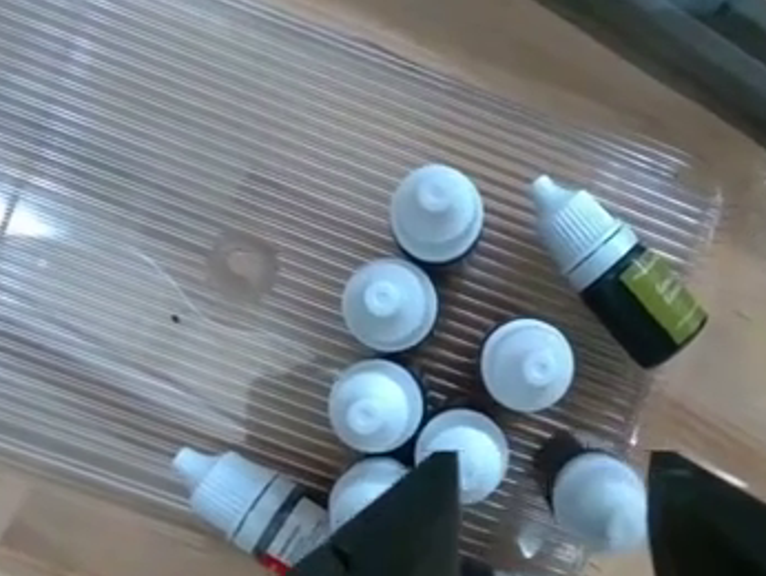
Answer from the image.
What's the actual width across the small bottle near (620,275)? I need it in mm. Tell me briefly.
16 mm

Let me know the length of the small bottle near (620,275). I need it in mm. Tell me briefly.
About 46 mm, I think.

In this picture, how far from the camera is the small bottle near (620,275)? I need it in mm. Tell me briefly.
Somewhere near 143 mm.

